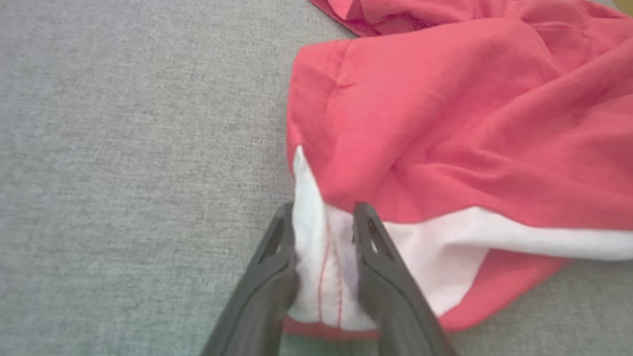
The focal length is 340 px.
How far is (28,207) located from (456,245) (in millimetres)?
132

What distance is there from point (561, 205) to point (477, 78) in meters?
0.061

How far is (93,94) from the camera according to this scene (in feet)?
0.425

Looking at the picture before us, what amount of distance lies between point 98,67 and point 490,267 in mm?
168

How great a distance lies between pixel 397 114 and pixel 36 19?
0.164 meters

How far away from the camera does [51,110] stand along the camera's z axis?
121 millimetres

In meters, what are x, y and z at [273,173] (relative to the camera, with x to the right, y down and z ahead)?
(-0.016, -0.001, 0.124)

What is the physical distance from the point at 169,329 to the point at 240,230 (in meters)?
0.034

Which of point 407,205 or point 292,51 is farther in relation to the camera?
point 292,51

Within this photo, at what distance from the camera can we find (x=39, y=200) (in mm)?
102

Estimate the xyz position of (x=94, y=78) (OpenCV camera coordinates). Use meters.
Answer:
(-0.087, -0.040, 0.135)

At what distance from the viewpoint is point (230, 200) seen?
115 mm

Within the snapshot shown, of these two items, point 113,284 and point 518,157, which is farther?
point 518,157

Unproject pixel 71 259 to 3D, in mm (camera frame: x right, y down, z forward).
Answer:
(-69, 23, 95)

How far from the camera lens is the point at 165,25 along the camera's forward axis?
0.164m

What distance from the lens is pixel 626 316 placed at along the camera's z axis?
12.1 centimetres

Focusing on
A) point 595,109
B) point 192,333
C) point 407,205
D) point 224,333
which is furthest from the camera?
point 595,109

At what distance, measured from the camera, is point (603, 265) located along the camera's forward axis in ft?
0.429

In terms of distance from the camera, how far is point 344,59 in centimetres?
14.6

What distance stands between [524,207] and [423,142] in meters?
0.042

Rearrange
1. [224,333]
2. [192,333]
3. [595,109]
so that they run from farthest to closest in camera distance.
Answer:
1. [595,109]
2. [192,333]
3. [224,333]

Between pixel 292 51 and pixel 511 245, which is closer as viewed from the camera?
pixel 511 245

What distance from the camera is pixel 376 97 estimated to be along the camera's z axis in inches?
5.08
